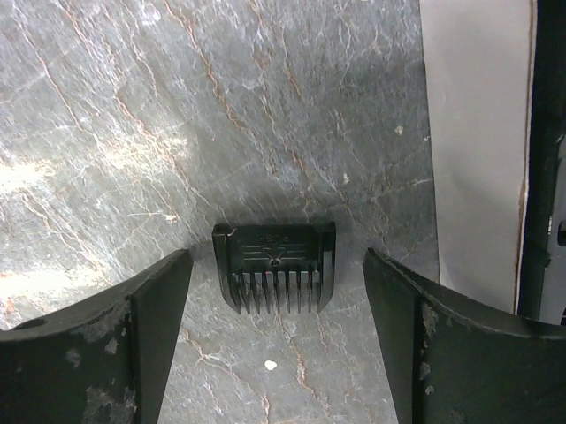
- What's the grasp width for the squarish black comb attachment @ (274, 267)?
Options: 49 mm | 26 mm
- 49 mm
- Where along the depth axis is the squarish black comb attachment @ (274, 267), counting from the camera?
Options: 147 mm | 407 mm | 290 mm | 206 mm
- 147 mm
